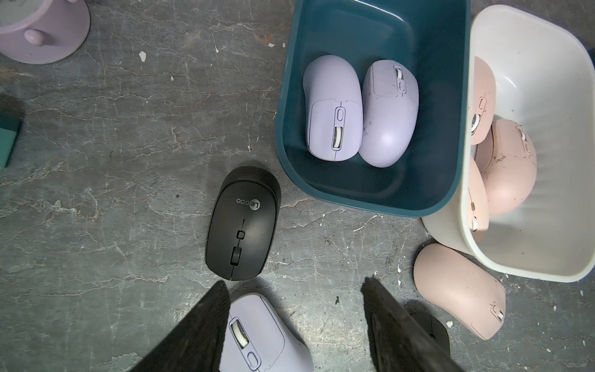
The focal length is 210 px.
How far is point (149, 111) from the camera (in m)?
0.206
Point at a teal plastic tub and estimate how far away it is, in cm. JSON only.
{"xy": [414, 33], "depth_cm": 25.5}
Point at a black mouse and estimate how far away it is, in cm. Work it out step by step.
Position in the image: (242, 223)
Opposite edges: (211, 216), (274, 231)
Span in the image = sqrt((274 - 211)**2 + (231 - 216)**2) = 65 px
Real span ~ 5.7 cm
Distance = focal length * real span / span in the image = 210 * 5.7 / 65 = 18.4 cm
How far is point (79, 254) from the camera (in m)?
0.184
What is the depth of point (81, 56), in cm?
20.1
